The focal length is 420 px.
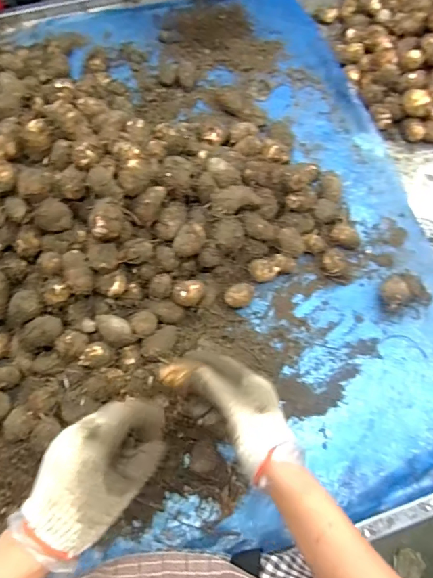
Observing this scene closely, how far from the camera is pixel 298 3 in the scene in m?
0.907

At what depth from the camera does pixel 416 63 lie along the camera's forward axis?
76.3cm

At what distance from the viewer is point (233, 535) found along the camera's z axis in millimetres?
488

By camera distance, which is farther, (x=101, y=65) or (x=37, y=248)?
(x=101, y=65)

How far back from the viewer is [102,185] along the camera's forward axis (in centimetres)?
51.4

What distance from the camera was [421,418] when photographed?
1.868 feet

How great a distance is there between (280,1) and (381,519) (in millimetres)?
969

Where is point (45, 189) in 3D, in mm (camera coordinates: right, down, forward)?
(-210, -121, 502)

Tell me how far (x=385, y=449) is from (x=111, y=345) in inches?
14.82

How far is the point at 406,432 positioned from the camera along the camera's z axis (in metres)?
0.559

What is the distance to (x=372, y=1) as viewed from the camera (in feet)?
2.812

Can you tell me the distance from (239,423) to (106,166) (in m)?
0.354

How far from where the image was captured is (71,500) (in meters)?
0.316

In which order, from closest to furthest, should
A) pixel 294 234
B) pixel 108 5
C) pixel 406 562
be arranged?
1. pixel 294 234
2. pixel 108 5
3. pixel 406 562

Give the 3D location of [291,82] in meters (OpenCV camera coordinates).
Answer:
(0.142, -0.397, 0.822)

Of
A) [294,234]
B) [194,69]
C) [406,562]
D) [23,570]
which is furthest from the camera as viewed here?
[406,562]

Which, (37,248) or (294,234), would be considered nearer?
(37,248)

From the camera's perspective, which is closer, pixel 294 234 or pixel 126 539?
pixel 126 539

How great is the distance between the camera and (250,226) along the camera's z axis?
2.004 ft

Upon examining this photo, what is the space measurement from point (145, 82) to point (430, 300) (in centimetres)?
63.9

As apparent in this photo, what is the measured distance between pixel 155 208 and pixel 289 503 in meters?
0.377

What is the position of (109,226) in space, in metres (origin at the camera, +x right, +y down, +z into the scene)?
(-0.128, -0.075, 0.496)

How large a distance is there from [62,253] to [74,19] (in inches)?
24.42
